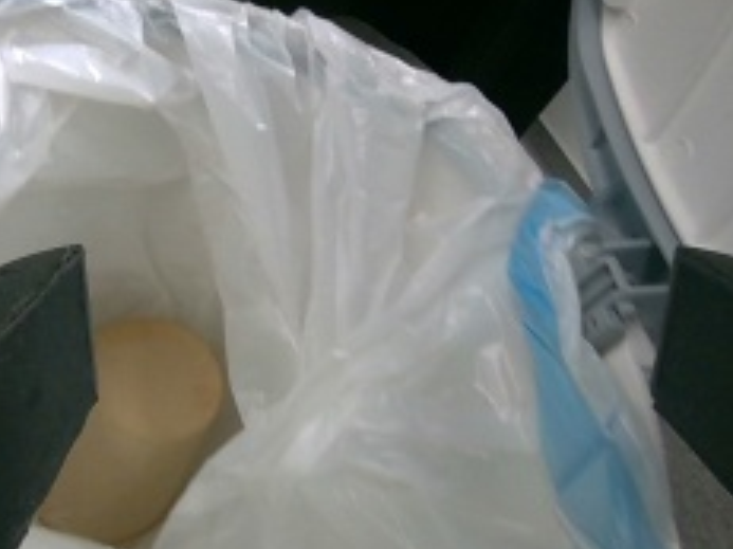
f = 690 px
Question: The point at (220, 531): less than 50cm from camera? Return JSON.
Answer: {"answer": true}

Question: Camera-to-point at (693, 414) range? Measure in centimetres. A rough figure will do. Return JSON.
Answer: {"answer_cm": 9}

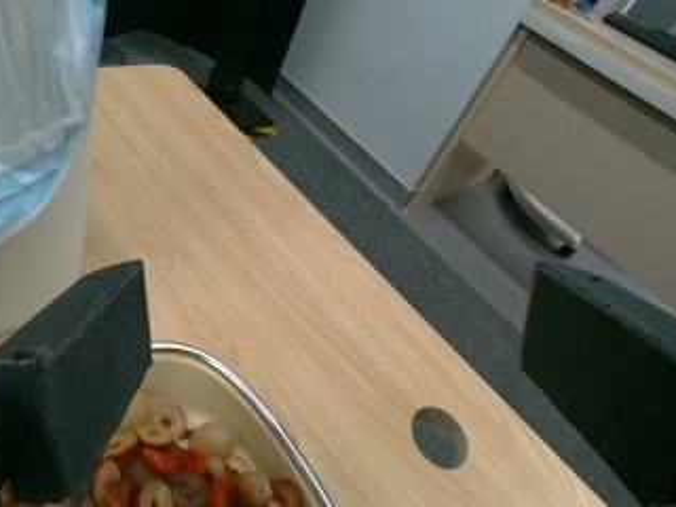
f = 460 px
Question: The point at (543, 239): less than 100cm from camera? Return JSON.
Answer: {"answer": false}

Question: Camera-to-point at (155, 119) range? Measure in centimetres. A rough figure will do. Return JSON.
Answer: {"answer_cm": 51}

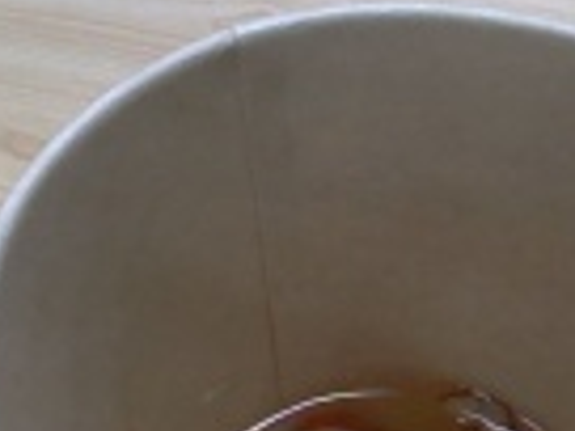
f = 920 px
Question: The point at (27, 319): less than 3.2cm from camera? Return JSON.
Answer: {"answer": false}

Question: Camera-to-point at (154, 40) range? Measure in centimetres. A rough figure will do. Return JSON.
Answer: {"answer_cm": 23}

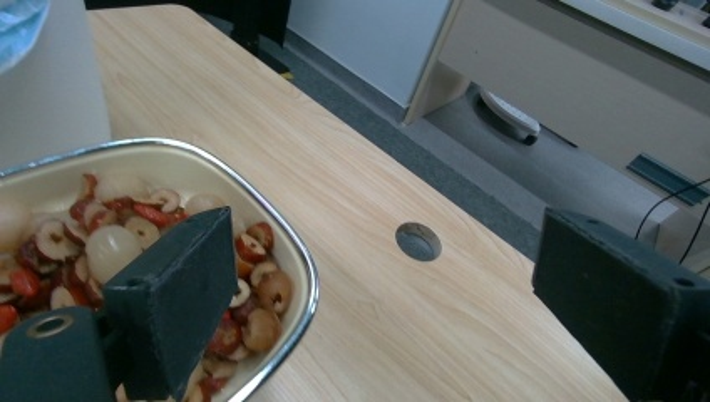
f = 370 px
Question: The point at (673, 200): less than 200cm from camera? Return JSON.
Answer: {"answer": true}

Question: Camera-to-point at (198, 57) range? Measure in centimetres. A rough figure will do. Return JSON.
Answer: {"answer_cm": 50}

